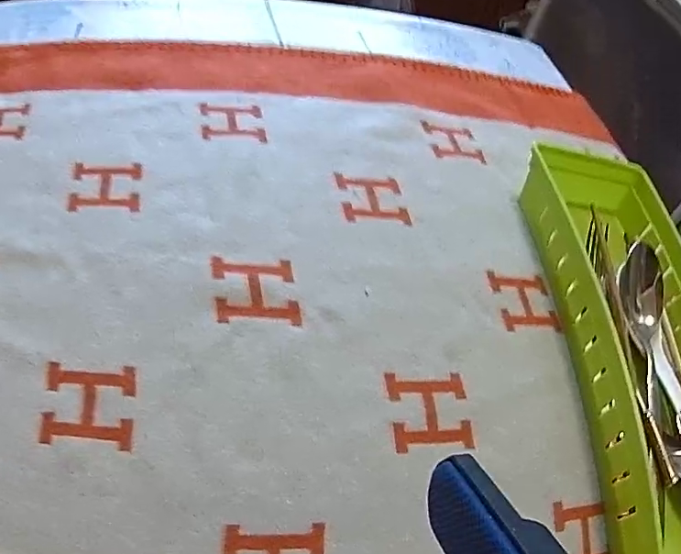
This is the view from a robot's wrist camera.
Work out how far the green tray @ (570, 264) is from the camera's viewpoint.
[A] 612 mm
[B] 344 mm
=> B
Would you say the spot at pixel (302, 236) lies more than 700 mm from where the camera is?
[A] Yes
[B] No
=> B
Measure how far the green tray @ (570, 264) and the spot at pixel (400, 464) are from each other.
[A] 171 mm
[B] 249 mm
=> A
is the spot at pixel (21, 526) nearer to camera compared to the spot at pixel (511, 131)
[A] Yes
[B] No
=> A
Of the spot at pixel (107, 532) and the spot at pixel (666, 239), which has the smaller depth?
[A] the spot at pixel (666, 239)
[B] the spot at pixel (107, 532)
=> B
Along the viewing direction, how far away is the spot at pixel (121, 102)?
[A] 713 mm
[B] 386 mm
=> B
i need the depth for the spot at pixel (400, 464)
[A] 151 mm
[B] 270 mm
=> B
